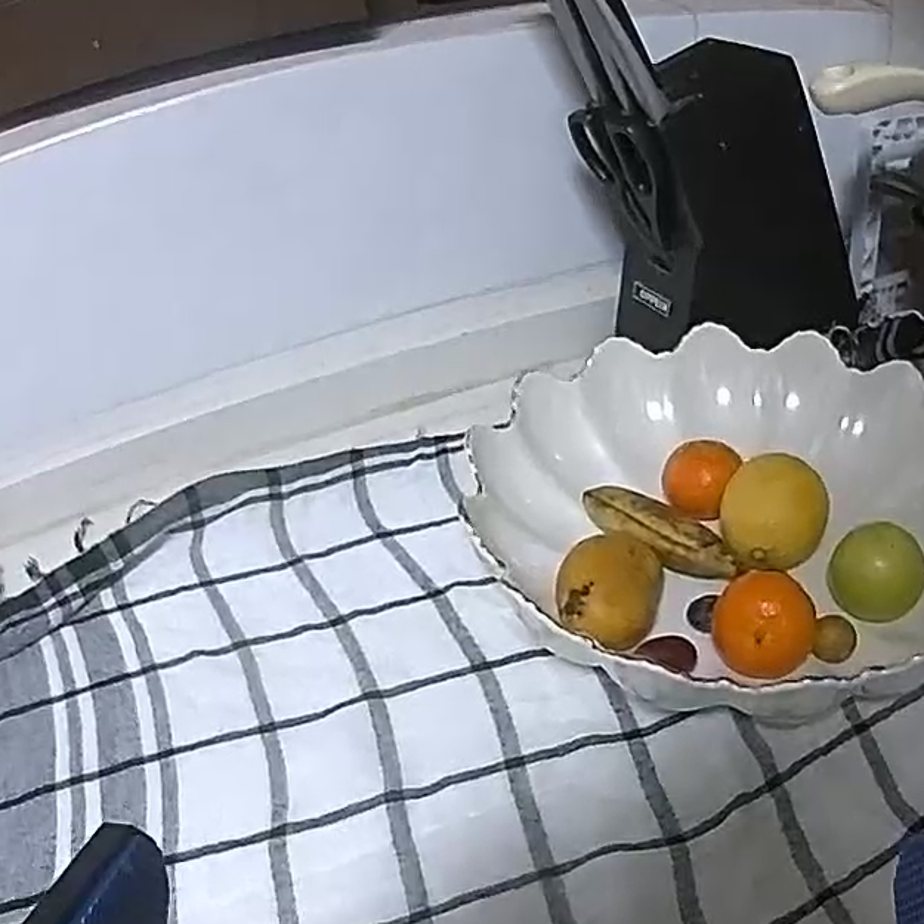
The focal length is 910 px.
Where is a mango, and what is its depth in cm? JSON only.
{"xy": [609, 589], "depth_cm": 40.7}
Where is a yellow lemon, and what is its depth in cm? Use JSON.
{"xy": [775, 507], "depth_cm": 43.6}
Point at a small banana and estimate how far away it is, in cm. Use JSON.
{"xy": [661, 530], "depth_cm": 45.8}
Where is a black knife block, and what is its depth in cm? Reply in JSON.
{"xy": [728, 194], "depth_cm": 50.6}
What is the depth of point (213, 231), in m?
0.52
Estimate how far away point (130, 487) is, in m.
0.58
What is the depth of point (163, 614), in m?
0.49
